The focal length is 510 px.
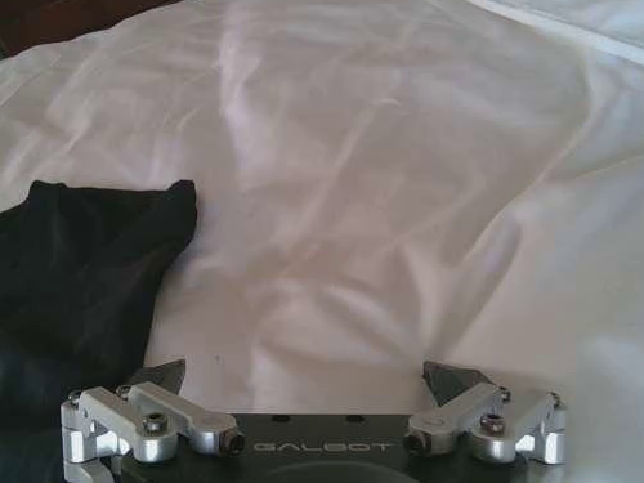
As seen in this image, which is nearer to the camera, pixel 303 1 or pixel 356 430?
pixel 356 430

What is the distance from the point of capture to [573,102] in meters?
0.341

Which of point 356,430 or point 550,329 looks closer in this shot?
point 356,430

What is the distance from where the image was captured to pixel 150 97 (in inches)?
23.69

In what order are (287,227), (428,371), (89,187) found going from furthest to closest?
(89,187), (287,227), (428,371)

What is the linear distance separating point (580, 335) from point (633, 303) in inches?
0.97

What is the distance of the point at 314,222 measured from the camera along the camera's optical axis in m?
0.321

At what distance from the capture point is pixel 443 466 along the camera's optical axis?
0.116 metres

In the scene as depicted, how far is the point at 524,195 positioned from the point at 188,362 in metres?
0.188

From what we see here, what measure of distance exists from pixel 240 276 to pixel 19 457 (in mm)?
149

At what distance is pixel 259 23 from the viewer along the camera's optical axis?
70.2 centimetres

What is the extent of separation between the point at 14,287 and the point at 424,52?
39.8 centimetres

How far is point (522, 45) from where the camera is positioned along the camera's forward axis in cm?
43.3

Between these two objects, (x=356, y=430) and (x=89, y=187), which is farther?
(x=89, y=187)

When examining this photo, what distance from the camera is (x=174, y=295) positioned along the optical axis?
1.000ft

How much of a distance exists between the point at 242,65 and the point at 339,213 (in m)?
0.334

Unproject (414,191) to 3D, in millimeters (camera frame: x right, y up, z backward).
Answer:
(55, 30, -312)

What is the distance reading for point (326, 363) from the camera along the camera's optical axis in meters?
0.216

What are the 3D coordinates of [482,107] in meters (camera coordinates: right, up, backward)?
(0.113, 0.095, -0.368)

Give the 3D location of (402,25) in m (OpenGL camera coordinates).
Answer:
(0.085, 0.232, -0.554)

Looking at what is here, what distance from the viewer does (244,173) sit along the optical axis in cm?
39.8

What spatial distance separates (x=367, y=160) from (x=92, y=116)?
40.9 centimetres

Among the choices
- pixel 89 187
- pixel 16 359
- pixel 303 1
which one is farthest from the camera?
pixel 303 1
